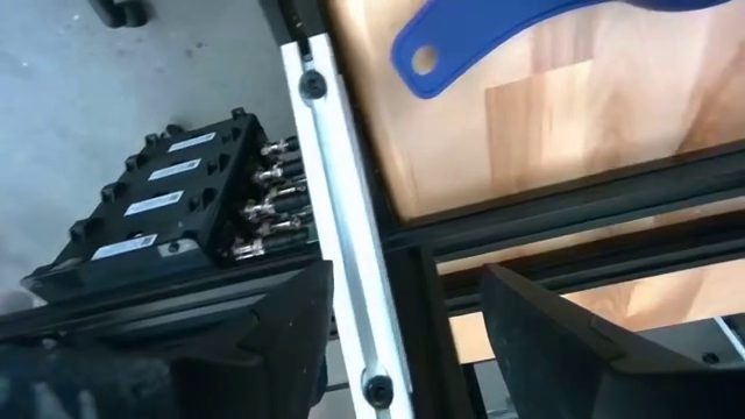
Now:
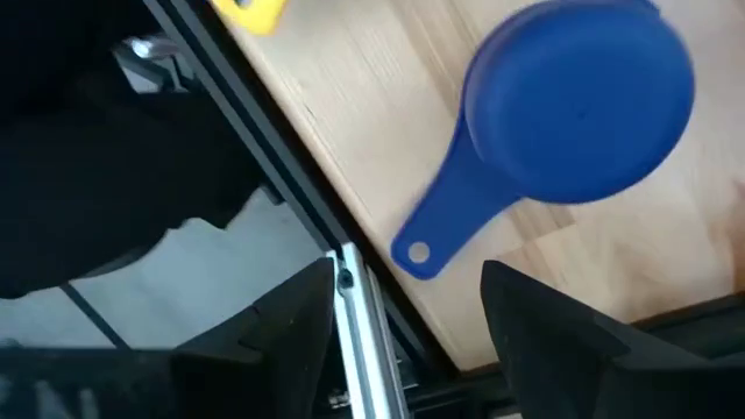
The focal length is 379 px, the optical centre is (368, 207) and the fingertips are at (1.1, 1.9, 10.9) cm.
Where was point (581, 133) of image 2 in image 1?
out of view
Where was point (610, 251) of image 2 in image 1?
[605, 98]
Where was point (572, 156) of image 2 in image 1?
out of view
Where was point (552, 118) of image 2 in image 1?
out of view
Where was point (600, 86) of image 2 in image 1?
out of view
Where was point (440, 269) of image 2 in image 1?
[444, 87]
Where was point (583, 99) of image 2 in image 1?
out of view
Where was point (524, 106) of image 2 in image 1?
out of view
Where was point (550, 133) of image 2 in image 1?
out of view
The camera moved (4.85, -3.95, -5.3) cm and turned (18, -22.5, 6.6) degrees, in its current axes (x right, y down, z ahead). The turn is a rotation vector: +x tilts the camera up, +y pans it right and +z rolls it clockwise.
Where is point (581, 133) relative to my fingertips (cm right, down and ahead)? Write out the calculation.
In image 1: out of view, so can't triangulate
Estimated depth ≈ 11.5 cm
Right of the camera = (x - centre x) · depth / focal length = (581 - 368) · 11.5 / 379 = 6.5 cm
Down from the camera = (y - centre y) · depth / focal length = (133 - 207) · 11.5 / 379 = -2.2 cm
Offset = (right, down, depth) - fingertips = (6.5, -2.2, 11.5) - (1.1, 1.9, 10.9) = (5.4, -4.1, 0.6) cm
Is that point where the fingertips would close? no
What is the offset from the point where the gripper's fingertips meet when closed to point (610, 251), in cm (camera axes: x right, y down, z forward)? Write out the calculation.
In image 1: (605, 98)
Lens distortion: small
Corrected for the turn = (605, 98) rotated by (-18, 22.5, -6.6) degrees = (853, 156)
Disparity in x = 853 - 610 = 243 px
Pixels from centre = 853 - 368 = 485 px
Depth = (focal length · move right - pixels from centre · move ahead) / disparity = (379 · 4.85 - 485 · (-5.3)) / 243 = (1838.15 - (-2570.5)) / 243 = 4408.65 / 243 = 18.1 cm
Right of the camera = (x - centre x) · depth / focal length = (610 - 368) · 18.1 / 379 = 11.6 cm
Down from the camera = (y - centre y) · depth / focal length = (251 - 207) · 18.1 / 379 = 2.1 cm
Offset = (right, down, depth) - fingertips = (11.6, 2.1, 18.1) - (1.1, 1.9, 10.9) = (10.5, 0.2, 7.2) cm
Is that point where the fingertips would close? no
